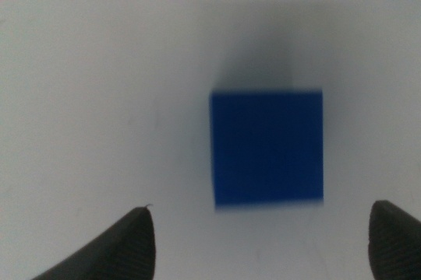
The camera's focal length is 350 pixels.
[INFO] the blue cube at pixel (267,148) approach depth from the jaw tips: 4.8 centimeters
